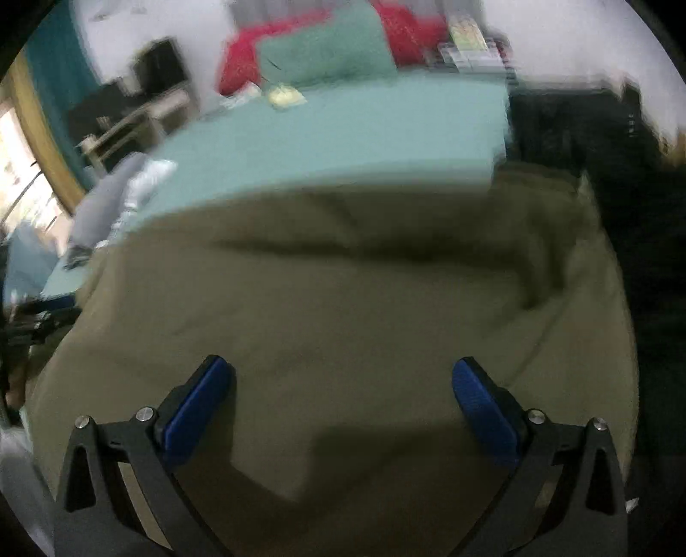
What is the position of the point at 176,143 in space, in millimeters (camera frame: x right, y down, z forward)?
(-641, -550, 772)

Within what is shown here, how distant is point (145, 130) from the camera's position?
1.20 metres

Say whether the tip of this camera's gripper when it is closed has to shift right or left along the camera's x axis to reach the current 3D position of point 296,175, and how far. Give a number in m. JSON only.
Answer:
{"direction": "left", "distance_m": 0.060}

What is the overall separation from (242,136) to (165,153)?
47.8 centimetres

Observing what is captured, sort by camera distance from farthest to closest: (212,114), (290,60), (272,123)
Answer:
(212,114) → (290,60) → (272,123)

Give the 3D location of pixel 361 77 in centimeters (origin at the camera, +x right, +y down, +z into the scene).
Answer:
(7.2, -69.6, 68.2)

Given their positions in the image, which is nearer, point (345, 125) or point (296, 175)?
point (296, 175)

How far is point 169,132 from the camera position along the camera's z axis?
142.0 cm

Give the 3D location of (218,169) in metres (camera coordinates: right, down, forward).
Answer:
(-0.230, -0.217, 0.427)

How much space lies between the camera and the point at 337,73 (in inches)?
27.25

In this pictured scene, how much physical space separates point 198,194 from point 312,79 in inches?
27.52

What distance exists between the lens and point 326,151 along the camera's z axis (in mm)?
358

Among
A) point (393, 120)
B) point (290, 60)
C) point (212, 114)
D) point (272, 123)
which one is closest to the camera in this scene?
point (393, 120)

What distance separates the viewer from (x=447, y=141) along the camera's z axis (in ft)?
1.05

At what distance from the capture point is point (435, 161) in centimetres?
28.8

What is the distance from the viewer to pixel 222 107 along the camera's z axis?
93.9cm

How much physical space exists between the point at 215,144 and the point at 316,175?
45.3 centimetres

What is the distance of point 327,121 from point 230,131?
35.5 cm

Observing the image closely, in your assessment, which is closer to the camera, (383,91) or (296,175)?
(296,175)

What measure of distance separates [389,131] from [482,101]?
316mm

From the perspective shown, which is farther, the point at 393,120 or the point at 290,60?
the point at 290,60

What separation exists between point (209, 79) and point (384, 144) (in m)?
1.86

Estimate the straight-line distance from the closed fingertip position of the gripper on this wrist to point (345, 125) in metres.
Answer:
0.44

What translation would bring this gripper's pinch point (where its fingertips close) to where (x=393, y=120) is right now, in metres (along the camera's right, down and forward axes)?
(0.095, -0.331, 0.269)

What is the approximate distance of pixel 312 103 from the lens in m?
0.59

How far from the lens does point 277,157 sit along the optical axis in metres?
0.39
